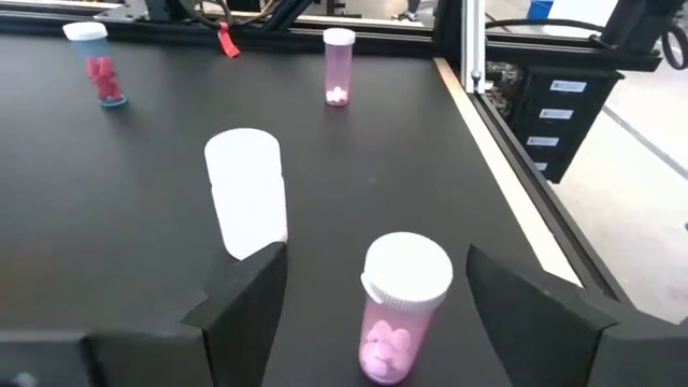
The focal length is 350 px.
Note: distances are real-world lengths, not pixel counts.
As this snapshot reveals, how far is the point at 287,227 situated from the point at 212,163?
6.8cm

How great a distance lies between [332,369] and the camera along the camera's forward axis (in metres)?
0.146

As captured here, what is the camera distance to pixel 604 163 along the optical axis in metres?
1.766

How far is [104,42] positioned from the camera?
0.902 ft

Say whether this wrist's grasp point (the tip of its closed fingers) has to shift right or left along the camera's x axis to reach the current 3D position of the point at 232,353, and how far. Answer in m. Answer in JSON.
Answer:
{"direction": "left", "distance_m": 0.032}

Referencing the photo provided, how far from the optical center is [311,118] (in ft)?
0.996

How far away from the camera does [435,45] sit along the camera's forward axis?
435 millimetres

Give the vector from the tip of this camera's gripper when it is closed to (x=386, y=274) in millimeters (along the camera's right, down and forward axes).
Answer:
(2, 4, -5)

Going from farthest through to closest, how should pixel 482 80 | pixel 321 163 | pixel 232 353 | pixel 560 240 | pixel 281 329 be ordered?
pixel 482 80 → pixel 321 163 → pixel 560 240 → pixel 281 329 → pixel 232 353

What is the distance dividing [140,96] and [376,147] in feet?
0.743

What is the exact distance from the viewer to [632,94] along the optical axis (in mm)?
2412

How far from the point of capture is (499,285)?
0.286 ft

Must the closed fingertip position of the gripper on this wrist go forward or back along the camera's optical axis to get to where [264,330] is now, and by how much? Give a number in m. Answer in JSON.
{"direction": "back", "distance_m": 0.024}

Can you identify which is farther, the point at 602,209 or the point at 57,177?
the point at 602,209

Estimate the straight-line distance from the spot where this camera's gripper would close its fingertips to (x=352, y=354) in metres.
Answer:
0.065

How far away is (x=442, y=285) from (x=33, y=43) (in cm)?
53.3

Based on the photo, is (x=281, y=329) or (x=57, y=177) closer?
(x=281, y=329)

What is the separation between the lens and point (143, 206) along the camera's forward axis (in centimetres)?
21.0

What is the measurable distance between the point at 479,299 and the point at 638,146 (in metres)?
2.430

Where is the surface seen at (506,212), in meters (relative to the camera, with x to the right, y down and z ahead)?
(0.102, 0.010, 0.223)

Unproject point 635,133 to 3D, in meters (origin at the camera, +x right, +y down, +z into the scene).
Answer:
(1.680, -0.365, 2.004)

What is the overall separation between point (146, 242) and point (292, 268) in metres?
0.083

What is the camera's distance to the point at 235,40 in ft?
1.410

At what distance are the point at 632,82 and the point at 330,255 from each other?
131.56 inches

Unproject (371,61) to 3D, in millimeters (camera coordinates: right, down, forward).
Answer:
(29, -162, 419)

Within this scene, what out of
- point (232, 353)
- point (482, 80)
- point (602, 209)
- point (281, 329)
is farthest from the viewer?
point (602, 209)

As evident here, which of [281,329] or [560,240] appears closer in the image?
[281,329]
